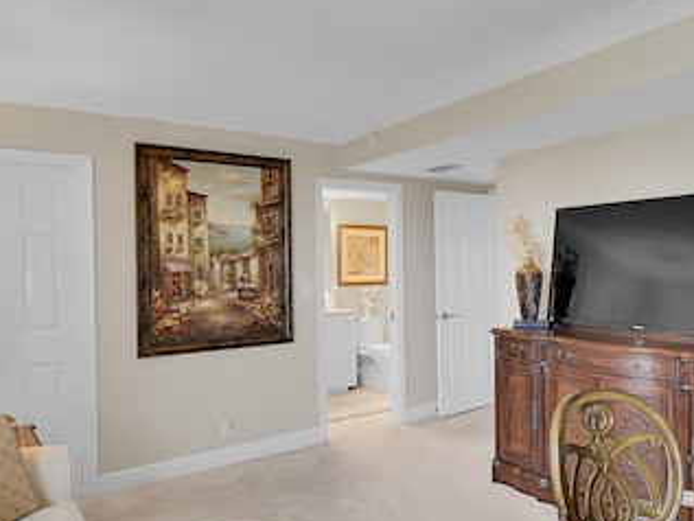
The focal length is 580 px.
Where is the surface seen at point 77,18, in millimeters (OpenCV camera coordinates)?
(-1142, -1039, 2633)

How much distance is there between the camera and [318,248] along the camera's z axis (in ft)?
15.1

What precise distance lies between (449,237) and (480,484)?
93.0 inches

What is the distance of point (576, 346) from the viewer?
9.99 ft

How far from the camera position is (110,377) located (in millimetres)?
3843

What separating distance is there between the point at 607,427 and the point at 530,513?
1.70m

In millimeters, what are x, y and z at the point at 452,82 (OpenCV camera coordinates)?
(625, -1038, 3349)

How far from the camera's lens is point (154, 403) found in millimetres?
3974

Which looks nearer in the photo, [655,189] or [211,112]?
[655,189]

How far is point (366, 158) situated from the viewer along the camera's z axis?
4.43 meters

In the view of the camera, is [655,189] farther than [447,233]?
No

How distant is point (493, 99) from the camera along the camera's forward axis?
3194mm

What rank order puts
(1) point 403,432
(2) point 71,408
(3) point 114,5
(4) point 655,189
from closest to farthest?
(3) point 114,5 < (4) point 655,189 < (2) point 71,408 < (1) point 403,432

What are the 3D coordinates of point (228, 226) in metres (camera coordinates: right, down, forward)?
(-0.82, -0.24, 4.24)

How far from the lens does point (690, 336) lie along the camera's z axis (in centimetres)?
288

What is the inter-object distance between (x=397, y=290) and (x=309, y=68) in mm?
2374

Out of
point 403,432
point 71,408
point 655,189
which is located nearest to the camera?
point 655,189

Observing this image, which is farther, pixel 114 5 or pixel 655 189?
pixel 655 189

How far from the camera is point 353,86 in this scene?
343cm

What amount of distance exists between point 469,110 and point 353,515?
2414 mm

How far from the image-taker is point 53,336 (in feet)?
12.4

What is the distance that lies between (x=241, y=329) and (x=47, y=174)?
159 centimetres

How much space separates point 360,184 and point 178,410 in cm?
222
